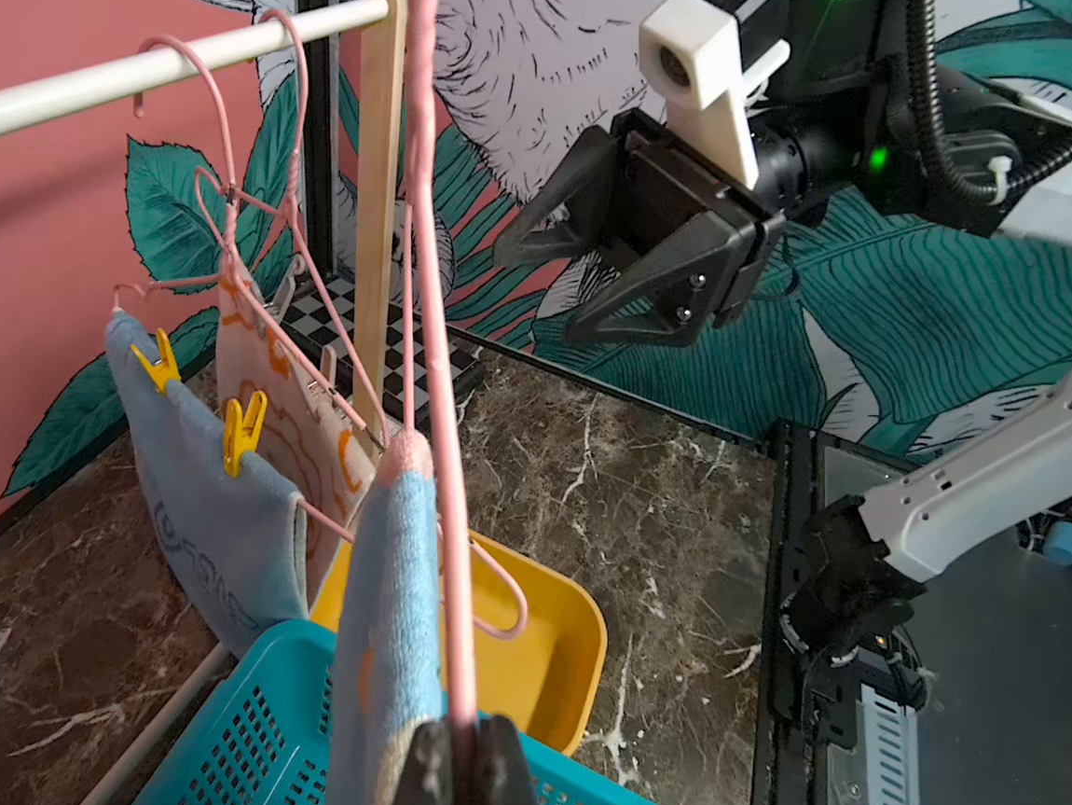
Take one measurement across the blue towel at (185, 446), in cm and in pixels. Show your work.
Physical span ≈ 25.5 cm
Endpoints: (112, 320), (286, 620)
Span in the image = √((286 − 112)² + (620 − 320)²) = 347 px
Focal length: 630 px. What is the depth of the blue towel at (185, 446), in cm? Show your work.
Depth = focal length × physical span / span in the image = 630 × 25.5 / 347 = 46.3 cm
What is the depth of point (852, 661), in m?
0.606
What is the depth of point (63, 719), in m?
0.499
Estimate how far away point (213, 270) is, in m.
0.839
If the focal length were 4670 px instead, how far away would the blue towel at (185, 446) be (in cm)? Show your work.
Depth = focal length × physical span / span in the image = 4670 × 25.5 / 347 = 343.2 cm
